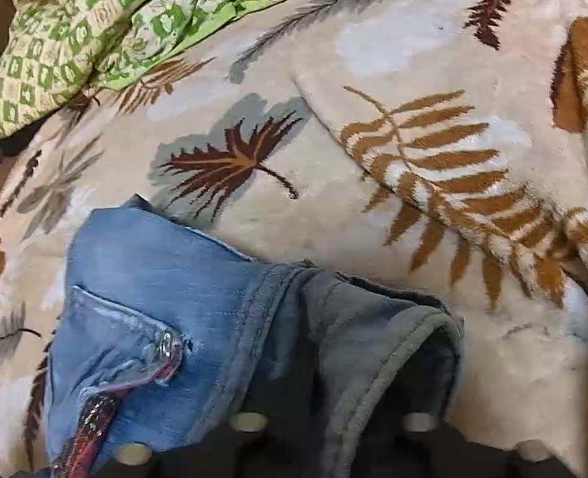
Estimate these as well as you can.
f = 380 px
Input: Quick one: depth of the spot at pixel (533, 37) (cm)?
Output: The camera's distance to the spot at pixel (533, 37) comes out to 19.9 centimetres.
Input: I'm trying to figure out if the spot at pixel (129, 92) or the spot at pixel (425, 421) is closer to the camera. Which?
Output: Comparing the spot at pixel (129, 92) with the spot at pixel (425, 421), the nearer to the camera is the spot at pixel (425, 421).
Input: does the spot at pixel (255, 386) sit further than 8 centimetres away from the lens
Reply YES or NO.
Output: YES
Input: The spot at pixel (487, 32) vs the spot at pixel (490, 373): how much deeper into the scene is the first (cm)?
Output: The additional distance from the camera to the spot at pixel (487, 32), beyond the spot at pixel (490, 373), is 8.1 centimetres.
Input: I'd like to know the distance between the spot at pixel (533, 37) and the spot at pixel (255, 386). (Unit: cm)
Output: The direct distance between the spot at pixel (533, 37) and the spot at pixel (255, 386) works out to 27.2 centimetres.
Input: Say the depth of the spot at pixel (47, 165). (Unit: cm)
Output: In this image, the depth of the spot at pixel (47, 165) is roughly 43.6 centimetres.
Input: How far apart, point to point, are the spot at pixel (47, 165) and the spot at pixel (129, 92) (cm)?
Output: The spot at pixel (47, 165) and the spot at pixel (129, 92) are 16.5 centimetres apart.
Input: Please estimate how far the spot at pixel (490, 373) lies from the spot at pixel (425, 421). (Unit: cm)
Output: The spot at pixel (425, 421) lies at a distance from the spot at pixel (490, 373) of about 7.8 centimetres.
